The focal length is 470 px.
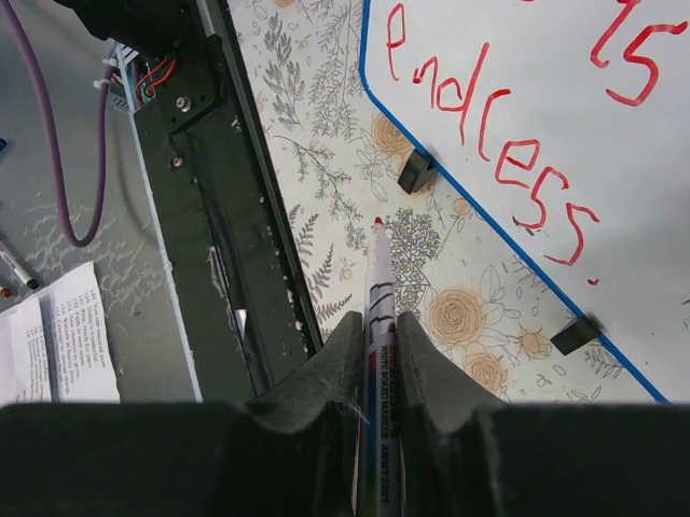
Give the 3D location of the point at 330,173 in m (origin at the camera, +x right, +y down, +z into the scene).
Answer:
(-0.011, -0.068, 0.378)

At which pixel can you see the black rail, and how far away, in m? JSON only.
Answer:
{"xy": [212, 215], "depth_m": 0.435}

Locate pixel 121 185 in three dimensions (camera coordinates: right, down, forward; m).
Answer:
(-0.230, -0.075, 0.501)

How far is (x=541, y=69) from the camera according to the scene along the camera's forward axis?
0.669 feet

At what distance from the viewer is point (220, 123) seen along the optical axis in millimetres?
438

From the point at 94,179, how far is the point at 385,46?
1.237ft

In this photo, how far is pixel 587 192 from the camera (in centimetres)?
21.3

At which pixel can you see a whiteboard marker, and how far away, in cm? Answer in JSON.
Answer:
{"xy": [378, 312], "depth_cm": 14.5}

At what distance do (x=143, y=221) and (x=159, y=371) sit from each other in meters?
0.147

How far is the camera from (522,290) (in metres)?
0.298

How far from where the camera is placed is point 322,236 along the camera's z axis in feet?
1.238

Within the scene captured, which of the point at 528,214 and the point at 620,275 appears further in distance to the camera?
the point at 528,214

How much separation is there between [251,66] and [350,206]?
0.170m

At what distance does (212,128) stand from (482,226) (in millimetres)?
269

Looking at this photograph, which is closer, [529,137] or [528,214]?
[529,137]

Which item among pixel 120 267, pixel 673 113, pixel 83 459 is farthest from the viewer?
pixel 120 267

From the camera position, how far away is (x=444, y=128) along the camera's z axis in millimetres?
282

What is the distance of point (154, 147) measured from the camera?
478mm

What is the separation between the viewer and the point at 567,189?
0.222 metres
